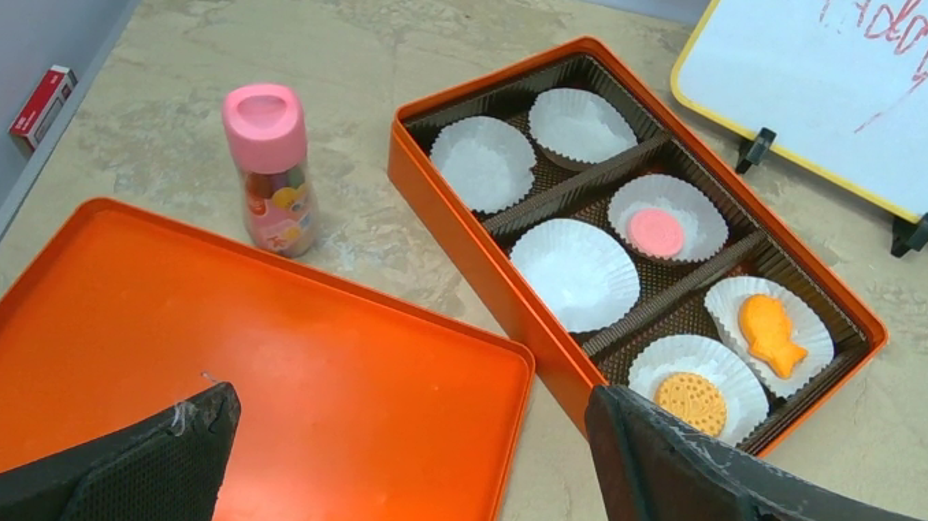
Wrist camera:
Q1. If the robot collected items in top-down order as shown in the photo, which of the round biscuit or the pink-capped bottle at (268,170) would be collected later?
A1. the round biscuit

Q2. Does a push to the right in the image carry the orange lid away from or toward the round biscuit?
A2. toward

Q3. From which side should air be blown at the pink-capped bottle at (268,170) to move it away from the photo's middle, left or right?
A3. right

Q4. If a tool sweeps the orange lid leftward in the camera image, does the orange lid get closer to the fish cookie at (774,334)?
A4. no

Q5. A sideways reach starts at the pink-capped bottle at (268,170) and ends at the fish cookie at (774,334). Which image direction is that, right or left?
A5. right

